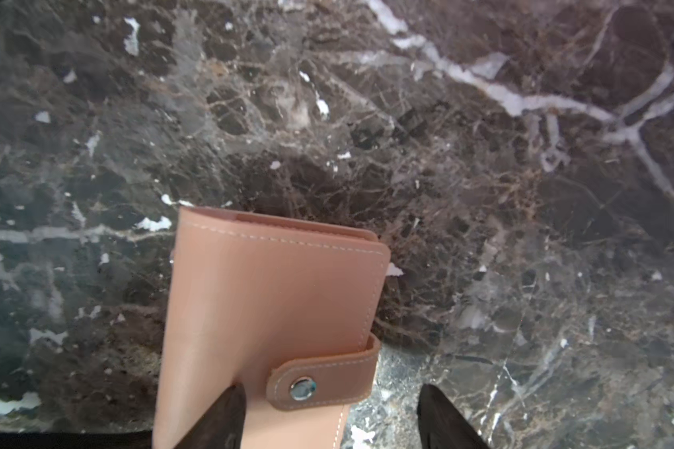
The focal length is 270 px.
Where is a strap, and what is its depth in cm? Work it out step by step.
Pixel: (341, 375)
Opposite edges: (268, 400), (376, 363)
Span in pixels = sqrt((376 - 268)^2 + (400 - 363)^2) = 114 px
Physical span: about 4.2 cm
Depth = focal length * physical span / span in pixels = 270 * 4.2 / 114 = 9.9 cm
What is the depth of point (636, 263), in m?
0.113
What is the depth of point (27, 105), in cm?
11.3
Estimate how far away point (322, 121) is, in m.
0.109
